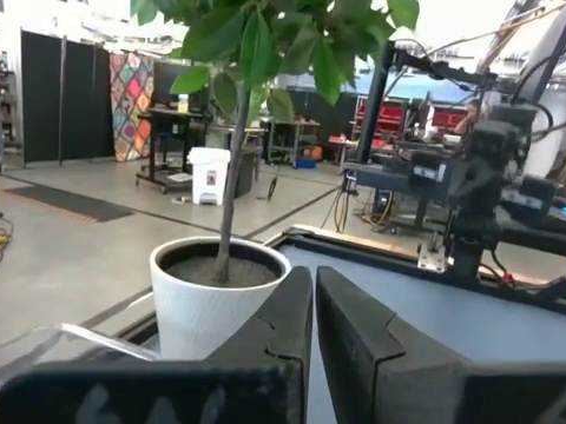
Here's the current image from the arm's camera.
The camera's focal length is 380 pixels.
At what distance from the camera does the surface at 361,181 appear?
4.1ft
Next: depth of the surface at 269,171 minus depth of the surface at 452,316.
17.4ft
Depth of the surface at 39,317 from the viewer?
6.2ft
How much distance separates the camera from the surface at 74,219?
10.8ft
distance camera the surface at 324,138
19.3ft
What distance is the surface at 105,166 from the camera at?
17.7ft
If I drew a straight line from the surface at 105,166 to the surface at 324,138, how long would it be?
10.6ft
